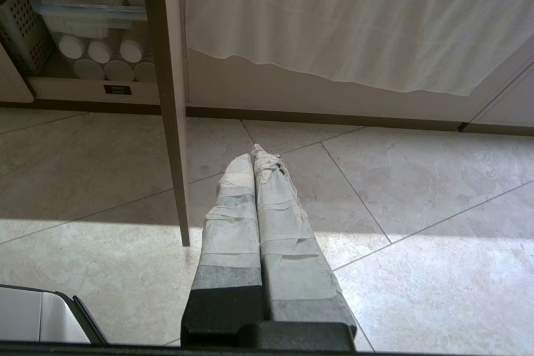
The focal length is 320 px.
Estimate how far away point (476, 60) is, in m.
0.759
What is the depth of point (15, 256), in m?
0.710
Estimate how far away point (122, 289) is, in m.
0.687
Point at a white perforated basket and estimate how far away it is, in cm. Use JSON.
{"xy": [20, 25], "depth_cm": 79.3}
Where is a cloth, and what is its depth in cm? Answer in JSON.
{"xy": [402, 46], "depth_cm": 72.1}
